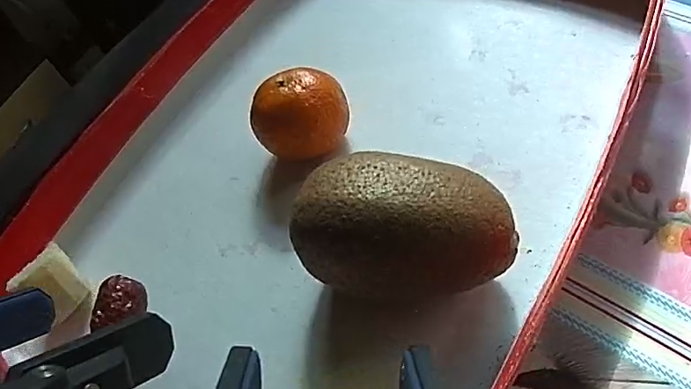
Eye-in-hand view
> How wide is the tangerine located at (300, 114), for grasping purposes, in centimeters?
Approx. 4 cm.
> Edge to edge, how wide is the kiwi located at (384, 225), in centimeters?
Approx. 4 cm.
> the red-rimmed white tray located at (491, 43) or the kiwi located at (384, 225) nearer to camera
The kiwi.
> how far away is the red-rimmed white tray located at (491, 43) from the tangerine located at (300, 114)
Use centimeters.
Approx. 9 cm.
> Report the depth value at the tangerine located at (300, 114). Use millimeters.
Approx. 186 mm.
